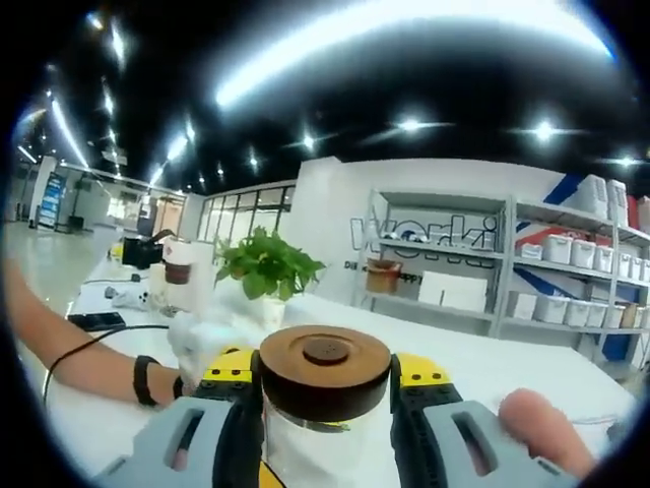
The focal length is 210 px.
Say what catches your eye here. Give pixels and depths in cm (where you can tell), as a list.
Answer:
- glass can (325, 442)
- potted plant (266, 269): 65.9 cm
- lid (325, 371): 8.7 cm

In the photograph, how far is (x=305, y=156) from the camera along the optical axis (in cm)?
361.2

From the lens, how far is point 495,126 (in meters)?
1.79

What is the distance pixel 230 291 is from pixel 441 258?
7.362 feet

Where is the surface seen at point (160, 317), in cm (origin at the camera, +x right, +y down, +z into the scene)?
(-43.8, 16.9, 39.9)

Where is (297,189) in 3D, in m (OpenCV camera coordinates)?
(-0.609, -1.035, 3.501)

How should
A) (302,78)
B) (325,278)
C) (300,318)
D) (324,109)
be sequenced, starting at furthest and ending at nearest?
(325,278) > (324,109) > (302,78) > (300,318)

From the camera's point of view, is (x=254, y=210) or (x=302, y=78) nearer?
(x=302, y=78)

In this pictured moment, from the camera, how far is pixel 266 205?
4800mm

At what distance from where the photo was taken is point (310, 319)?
76.2 cm

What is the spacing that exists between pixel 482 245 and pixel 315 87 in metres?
2.70

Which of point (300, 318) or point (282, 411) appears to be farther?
point (300, 318)

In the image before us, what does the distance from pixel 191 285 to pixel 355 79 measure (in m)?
2.47

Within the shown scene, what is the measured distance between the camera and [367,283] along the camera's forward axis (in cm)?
223.9

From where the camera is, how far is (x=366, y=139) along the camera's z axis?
115.18 inches

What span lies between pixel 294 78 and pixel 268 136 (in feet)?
4.61

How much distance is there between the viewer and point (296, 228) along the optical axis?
3392 mm

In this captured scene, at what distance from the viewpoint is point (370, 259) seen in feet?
7.69
